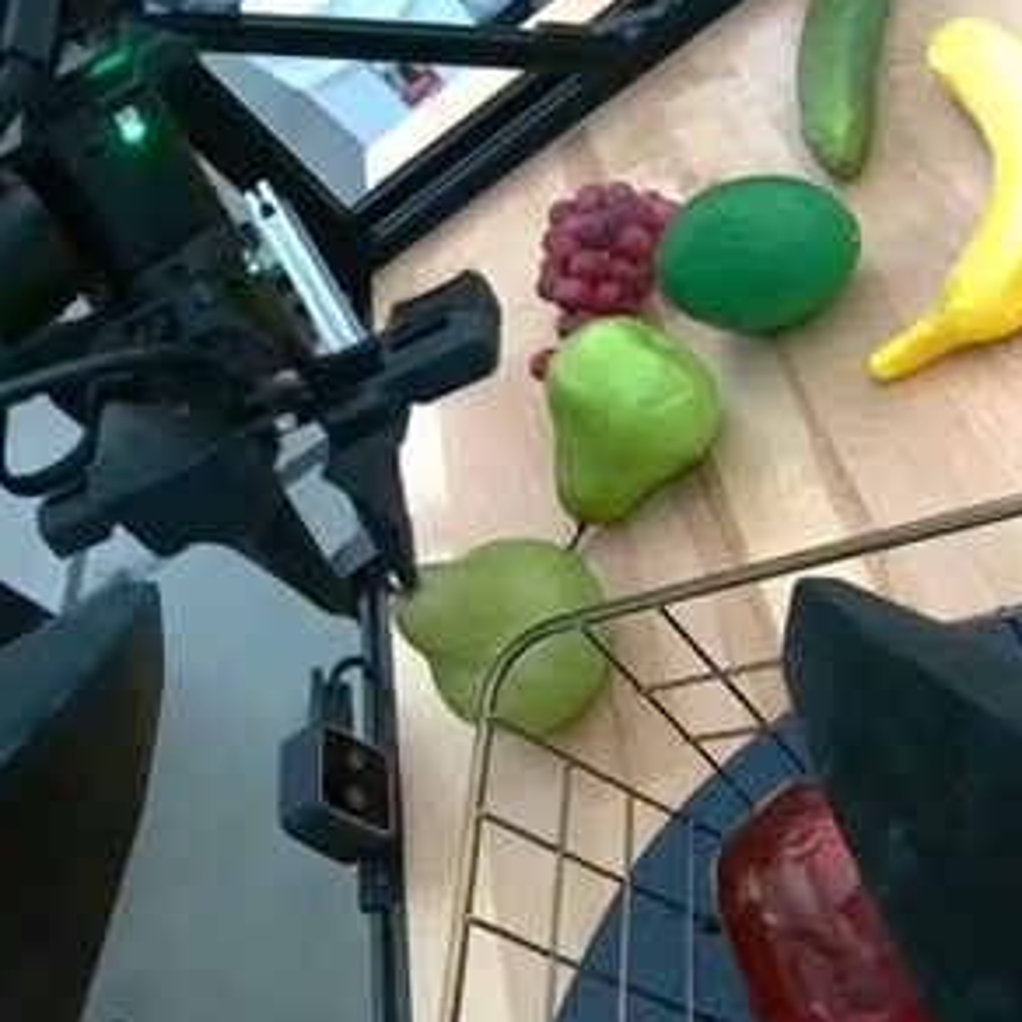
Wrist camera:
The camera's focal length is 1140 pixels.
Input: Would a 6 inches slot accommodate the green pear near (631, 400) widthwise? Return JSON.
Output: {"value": true}
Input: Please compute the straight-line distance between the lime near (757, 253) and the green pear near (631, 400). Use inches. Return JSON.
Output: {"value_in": 3.2}
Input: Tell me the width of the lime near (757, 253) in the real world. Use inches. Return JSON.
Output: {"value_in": 3.0}
